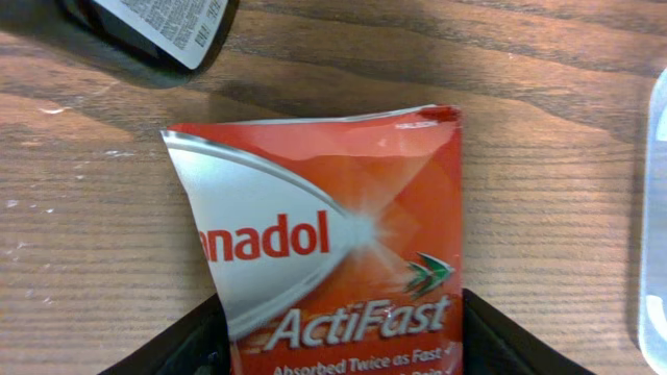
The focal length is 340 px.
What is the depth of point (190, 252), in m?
0.111
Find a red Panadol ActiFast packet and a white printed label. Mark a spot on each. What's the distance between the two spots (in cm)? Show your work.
Red Panadol ActiFast packet: at (334, 229), depth ≈ 7.4 cm
White printed label: at (157, 26), depth ≈ 7.1 cm
Offset in the image plane ≈ 5.7 cm
Depth offset = 7.4 - 7.1 = 0.3 cm
Total distance = sqrt(offset in the image plane^2 + depth offset^2) = sqrt(5.7^2 + 0.3^2) = 5.7 cm
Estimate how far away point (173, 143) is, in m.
0.076
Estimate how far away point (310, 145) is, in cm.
7.6
